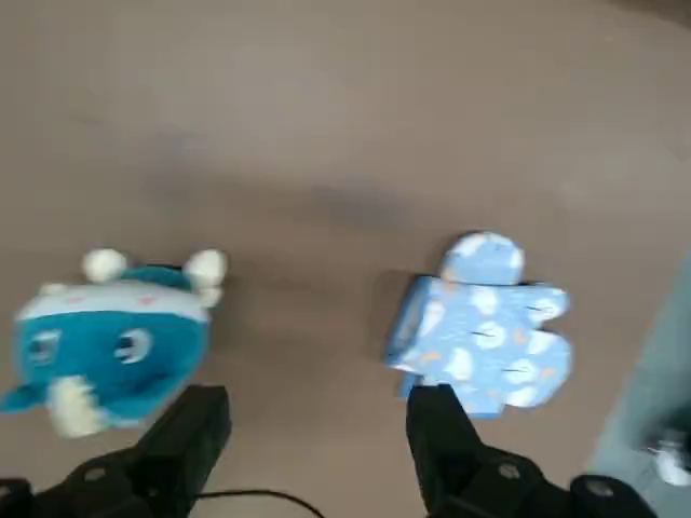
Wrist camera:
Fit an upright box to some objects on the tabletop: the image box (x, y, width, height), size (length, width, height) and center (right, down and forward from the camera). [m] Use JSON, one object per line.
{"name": "light blue patterned cloth", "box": [385, 232, 185, 185], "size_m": [0.266, 0.230, 0.047], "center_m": [0.183, 0.113, 0.546]}

